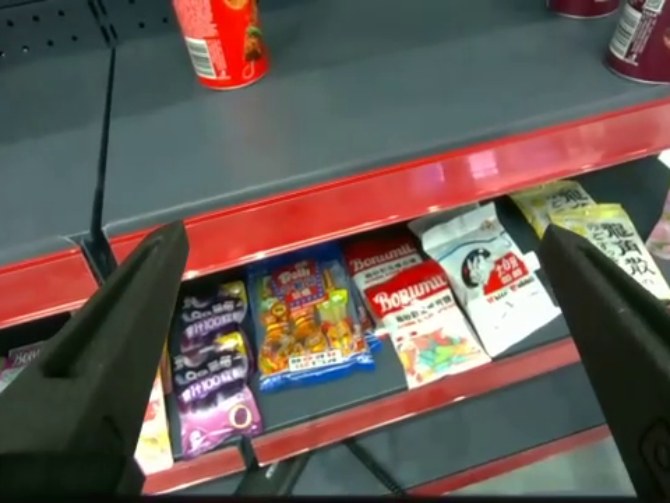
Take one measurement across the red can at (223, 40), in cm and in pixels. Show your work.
Physical size ~ 6.3 cm
Opposite edges: (187, 48), (261, 32)
Size in pixels = sqrt((261 - 187)**2 + (48 - 32)**2) = 76 px
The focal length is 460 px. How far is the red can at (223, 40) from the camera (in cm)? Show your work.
Depth = focal length * physical size / size in pixels = 460 * 6.3 / 76 = 38.1 cm
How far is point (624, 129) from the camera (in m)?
0.331
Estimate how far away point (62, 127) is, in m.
0.392
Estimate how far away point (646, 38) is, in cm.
32.9
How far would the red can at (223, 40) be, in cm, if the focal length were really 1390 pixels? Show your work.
Depth = focal length * physical size / size in pixels = 1390 * 6.3 / 76 = 115.2 cm
